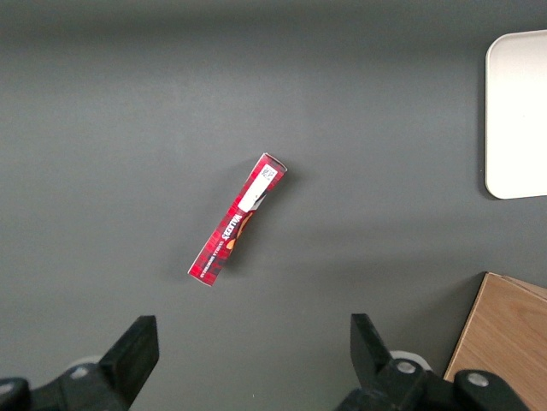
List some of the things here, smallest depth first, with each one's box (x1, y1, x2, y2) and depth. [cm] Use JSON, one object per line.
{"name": "red box", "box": [188, 153, 287, 286], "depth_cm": 47.0}
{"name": "brown wooden box", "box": [444, 273, 547, 411], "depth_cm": 50.6}
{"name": "white tray", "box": [485, 30, 547, 199], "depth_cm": 53.8}

